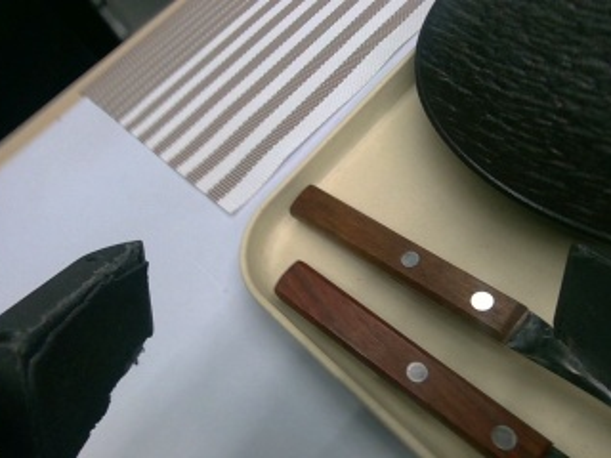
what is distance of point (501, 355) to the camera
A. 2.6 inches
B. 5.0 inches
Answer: B
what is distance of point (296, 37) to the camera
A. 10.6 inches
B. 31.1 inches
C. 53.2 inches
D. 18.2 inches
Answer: A
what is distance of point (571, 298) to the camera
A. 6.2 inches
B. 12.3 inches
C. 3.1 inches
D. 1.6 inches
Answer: C
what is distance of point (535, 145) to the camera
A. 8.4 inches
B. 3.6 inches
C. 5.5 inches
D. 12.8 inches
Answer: C
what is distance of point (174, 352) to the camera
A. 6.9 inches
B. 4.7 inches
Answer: A
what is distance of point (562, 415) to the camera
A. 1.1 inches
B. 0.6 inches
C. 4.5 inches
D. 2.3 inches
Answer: C
